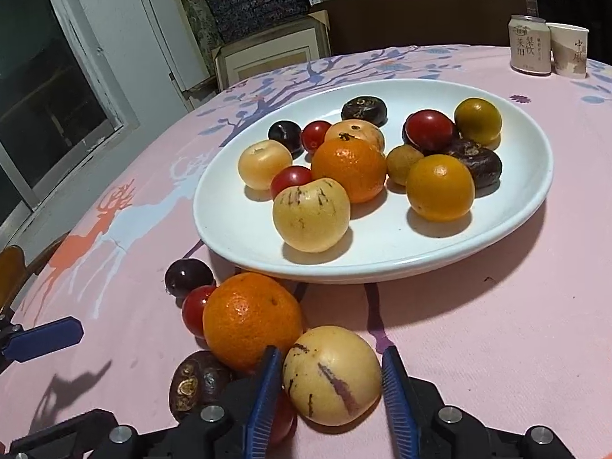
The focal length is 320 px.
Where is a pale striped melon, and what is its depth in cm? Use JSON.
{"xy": [331, 375], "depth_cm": 10.9}
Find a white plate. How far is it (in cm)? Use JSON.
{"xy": [510, 228], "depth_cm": 12.2}
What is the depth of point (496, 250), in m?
0.158
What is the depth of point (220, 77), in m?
1.332
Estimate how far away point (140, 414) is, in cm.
14.8
